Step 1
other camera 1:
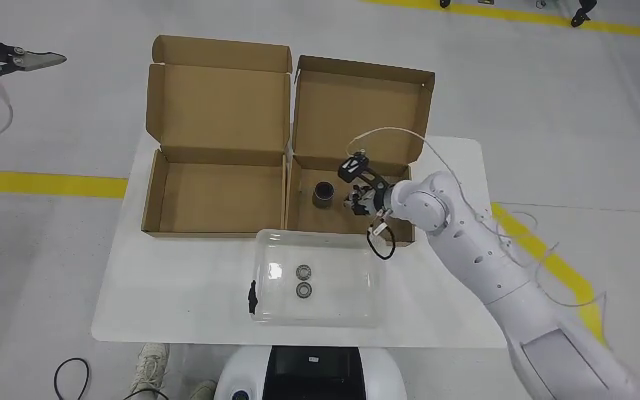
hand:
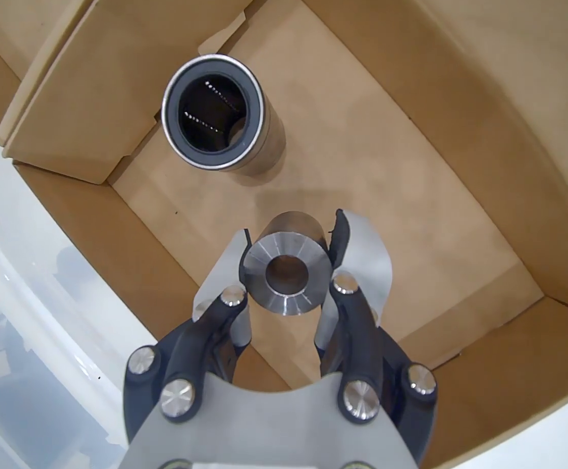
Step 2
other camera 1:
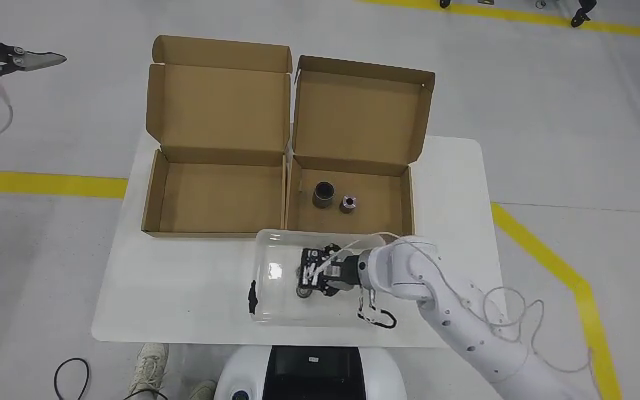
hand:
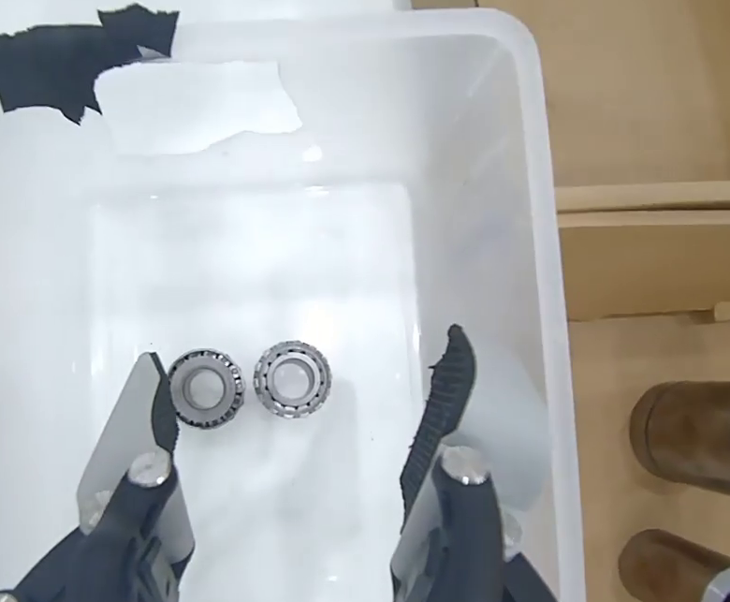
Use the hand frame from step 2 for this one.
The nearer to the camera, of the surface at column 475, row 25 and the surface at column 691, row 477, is the surface at column 475, row 25.
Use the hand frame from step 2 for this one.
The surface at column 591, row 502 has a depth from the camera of 230 millimetres.
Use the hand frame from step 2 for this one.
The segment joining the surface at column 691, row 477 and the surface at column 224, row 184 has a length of 261 millimetres.
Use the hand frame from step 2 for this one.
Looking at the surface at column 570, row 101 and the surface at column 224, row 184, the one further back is the surface at column 570, row 101.
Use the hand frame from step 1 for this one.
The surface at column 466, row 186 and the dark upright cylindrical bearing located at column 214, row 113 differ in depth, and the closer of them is the dark upright cylindrical bearing located at column 214, row 113.
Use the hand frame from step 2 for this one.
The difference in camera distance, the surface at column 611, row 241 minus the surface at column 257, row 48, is 41 millimetres.
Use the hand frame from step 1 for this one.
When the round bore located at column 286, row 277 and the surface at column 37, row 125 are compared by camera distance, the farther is the surface at column 37, row 125.
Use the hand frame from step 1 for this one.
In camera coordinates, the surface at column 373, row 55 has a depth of 134 millimetres.
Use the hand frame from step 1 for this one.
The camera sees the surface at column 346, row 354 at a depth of 69 millimetres.
